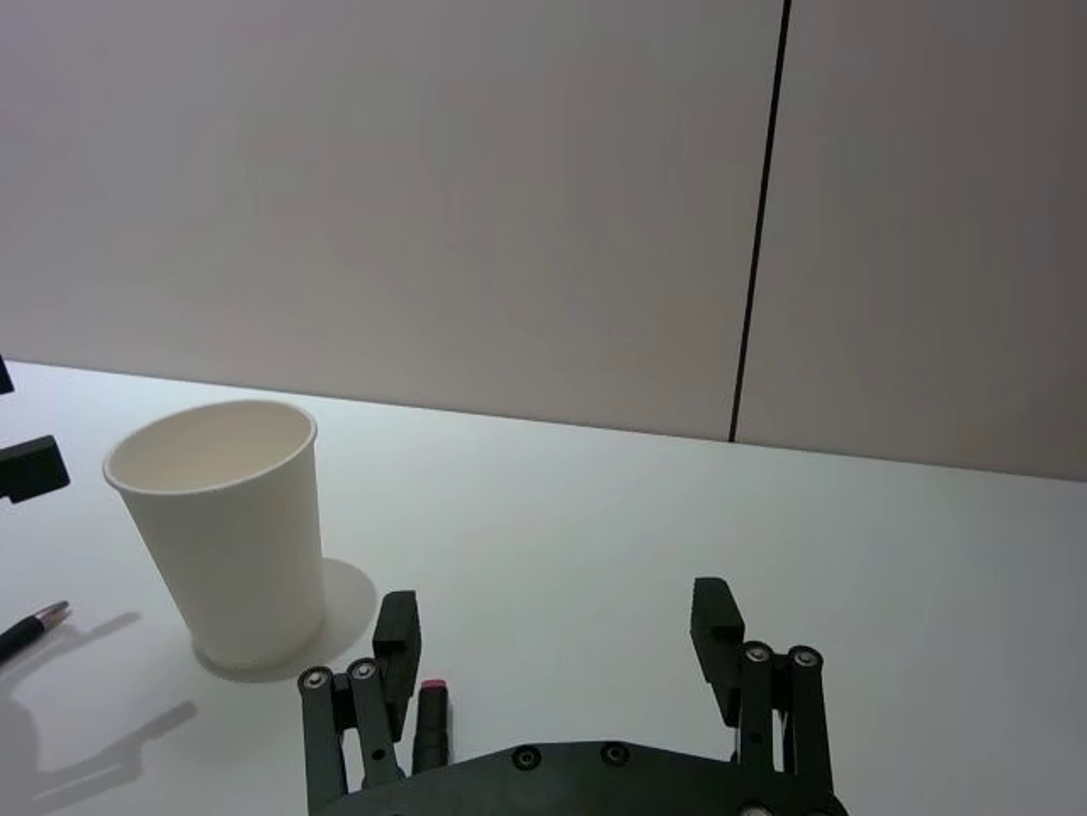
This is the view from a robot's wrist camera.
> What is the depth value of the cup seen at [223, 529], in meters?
Roughly 0.276 meters from the viewpoint.
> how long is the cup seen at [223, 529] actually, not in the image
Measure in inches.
Somewhere around 5.2 inches.
